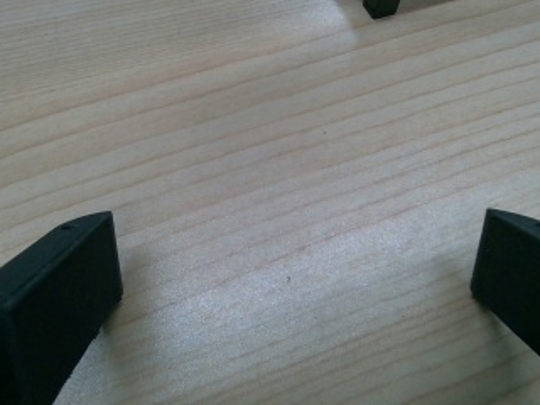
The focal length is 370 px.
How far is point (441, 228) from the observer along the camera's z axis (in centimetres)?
8.4

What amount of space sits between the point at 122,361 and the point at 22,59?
3.57 inches

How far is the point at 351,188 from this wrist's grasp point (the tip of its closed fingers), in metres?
0.032

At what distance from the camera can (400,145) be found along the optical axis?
0.093 m

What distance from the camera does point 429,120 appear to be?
0.097 m

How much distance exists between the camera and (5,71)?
0.101 meters

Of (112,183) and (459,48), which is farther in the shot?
(459,48)

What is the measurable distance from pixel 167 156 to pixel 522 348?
0.086 metres

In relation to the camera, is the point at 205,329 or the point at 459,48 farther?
the point at 459,48

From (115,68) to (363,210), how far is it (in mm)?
79

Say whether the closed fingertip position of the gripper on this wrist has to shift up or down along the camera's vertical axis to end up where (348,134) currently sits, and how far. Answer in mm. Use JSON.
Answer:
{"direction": "up", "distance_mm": 25}

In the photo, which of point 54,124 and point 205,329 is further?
point 54,124

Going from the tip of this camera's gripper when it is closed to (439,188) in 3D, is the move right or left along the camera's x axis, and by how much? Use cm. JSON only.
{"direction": "right", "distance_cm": 3.5}

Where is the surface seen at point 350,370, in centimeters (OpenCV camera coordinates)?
(1.5, 3.2, 7.0)

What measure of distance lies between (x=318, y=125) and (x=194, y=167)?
1.32 inches

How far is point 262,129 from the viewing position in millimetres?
94

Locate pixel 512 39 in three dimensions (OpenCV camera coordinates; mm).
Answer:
(73, -49, 112)

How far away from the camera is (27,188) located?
0.085 m

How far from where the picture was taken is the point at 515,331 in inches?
2.54

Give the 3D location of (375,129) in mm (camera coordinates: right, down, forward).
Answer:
(27, -19, 96)

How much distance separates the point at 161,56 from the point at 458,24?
9.1 cm

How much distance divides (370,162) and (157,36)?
0.073 m

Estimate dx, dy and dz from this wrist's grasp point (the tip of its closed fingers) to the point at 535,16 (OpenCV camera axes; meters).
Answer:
(0.078, -0.066, 0.003)

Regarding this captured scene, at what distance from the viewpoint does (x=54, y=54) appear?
0.104 meters

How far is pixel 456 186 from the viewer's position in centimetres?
8.9
